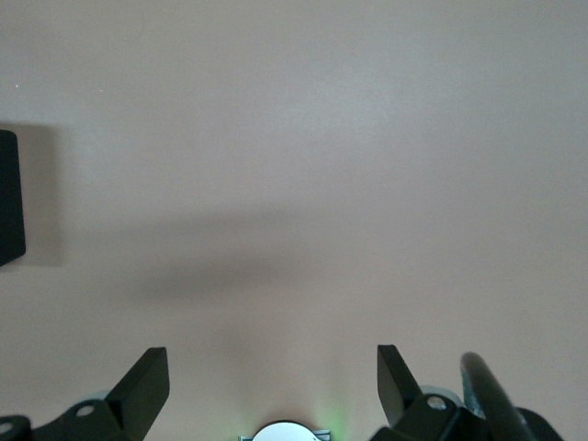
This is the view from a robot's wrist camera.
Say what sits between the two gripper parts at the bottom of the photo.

A white rounded shape is between the two gripper parts.

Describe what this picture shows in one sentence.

A mostly bare, pale greyish-beige surface is seen with black gripper parts along the bottom, a white rounded shape between them and a dark object cut off at the left edge.

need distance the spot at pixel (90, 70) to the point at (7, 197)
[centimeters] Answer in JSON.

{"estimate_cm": 26.2}

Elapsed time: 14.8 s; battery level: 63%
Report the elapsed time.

14.8 s

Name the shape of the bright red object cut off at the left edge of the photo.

It's black, not red; it looks roughly rectangular.

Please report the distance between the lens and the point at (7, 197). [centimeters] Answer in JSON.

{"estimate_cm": 60.5}

